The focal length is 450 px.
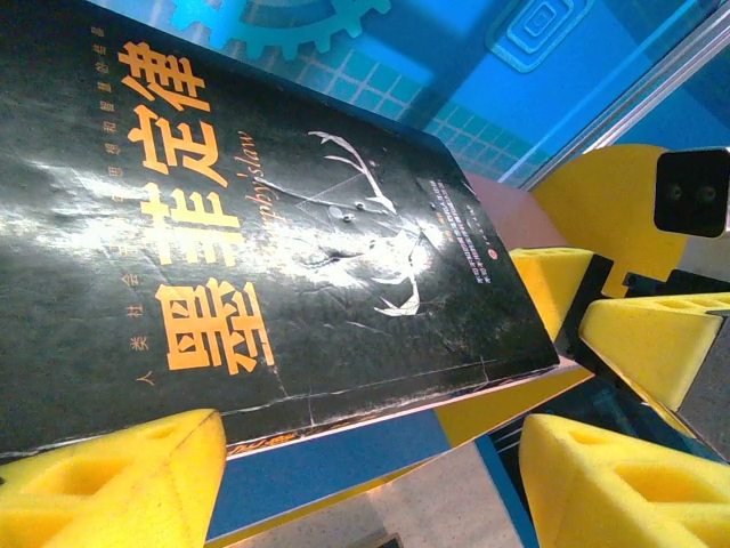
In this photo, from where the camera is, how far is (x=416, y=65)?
518mm

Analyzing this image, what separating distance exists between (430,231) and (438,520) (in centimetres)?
62.0

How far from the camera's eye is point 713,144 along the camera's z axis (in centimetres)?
63.4

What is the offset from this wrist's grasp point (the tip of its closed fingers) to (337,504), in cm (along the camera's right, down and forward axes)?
(-3.8, 27.1, 49.2)

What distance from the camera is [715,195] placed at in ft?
0.67

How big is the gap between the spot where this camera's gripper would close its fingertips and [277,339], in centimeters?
3.8

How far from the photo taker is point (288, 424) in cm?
10.7

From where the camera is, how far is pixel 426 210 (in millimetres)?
200

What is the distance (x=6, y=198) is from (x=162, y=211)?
3.2cm

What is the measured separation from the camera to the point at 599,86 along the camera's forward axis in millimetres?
662

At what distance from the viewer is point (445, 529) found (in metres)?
0.66

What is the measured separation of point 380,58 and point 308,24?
0.10 meters

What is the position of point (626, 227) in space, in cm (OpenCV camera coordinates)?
(25.5, -4.4, 43.0)

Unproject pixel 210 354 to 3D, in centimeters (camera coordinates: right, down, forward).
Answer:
(-3.6, 1.9, 10.4)

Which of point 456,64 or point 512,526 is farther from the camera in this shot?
point 512,526

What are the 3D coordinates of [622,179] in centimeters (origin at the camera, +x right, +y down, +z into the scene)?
(25.4, -9.2, 43.4)

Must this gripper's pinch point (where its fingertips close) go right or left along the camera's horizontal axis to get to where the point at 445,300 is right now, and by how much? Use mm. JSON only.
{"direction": "right", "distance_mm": 30}

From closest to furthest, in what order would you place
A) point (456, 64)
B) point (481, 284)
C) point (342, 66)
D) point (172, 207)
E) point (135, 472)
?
point (135, 472) → point (172, 207) → point (481, 284) → point (342, 66) → point (456, 64)

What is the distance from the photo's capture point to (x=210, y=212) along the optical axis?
0.411 feet

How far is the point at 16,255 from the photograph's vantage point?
3.55 inches

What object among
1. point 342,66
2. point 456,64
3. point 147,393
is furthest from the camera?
point 456,64

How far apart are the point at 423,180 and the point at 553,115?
1.888 ft

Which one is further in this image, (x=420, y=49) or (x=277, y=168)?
(x=420, y=49)

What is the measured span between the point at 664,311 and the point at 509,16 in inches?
18.77

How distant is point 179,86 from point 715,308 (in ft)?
0.65

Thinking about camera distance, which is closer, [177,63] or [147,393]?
[147,393]

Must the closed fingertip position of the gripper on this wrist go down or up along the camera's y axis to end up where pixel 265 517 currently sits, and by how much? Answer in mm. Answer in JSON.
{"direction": "down", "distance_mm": 180}
